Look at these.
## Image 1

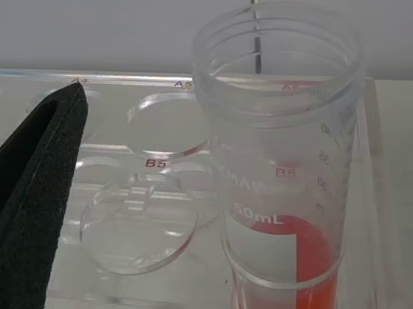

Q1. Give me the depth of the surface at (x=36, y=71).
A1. It's 30.2 cm away.

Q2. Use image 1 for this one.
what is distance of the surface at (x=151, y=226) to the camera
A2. About 20.8 cm.

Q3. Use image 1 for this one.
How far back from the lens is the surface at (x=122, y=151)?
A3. I'd say 24.1 cm.

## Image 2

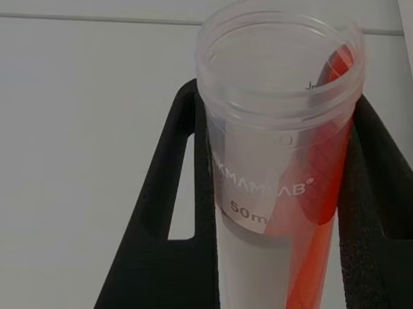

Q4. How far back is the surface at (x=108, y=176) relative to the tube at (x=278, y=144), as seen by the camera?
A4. The gap is 26.0 cm.

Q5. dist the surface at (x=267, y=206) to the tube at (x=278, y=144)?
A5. approx 1.8 cm

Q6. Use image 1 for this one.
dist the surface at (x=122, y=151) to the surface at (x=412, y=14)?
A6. Best guess: 17.1 cm.

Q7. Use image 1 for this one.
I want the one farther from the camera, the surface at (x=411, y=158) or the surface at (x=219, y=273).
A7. the surface at (x=411, y=158)

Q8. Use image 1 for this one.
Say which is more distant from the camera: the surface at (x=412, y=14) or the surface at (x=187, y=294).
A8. That would be the surface at (x=412, y=14).

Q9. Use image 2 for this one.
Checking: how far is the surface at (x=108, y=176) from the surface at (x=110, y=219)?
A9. approx 3.2 cm

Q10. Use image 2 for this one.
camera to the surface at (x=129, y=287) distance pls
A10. The depth is 7.2 cm.

